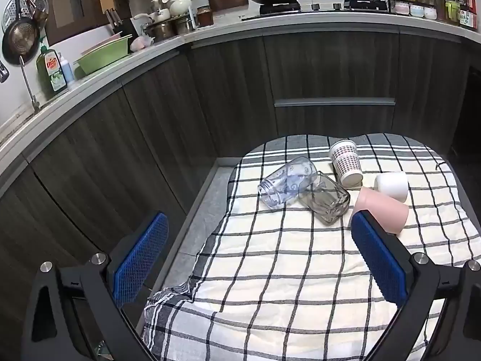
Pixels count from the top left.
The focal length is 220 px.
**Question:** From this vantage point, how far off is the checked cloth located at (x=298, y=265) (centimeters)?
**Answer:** 35.0

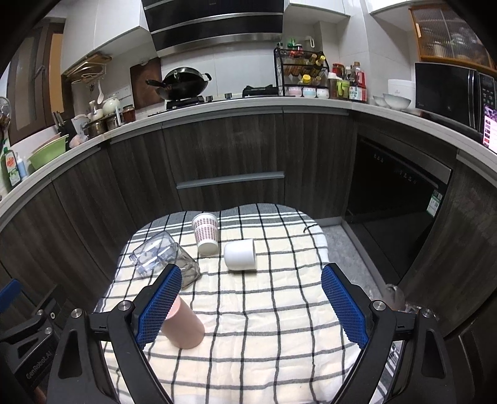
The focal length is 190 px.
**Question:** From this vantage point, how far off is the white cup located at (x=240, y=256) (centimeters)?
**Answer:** 39.3

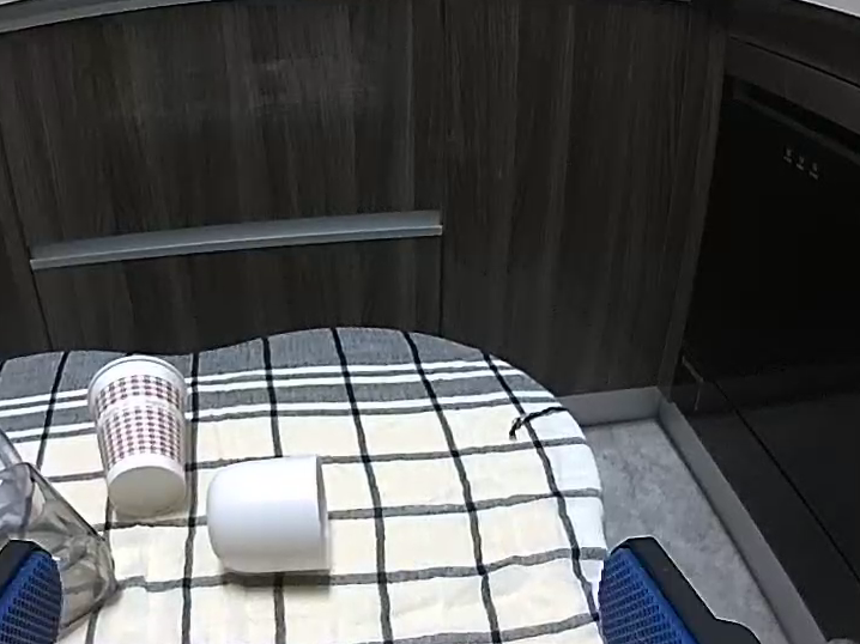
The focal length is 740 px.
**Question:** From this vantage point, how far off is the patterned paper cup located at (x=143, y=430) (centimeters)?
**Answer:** 46.8

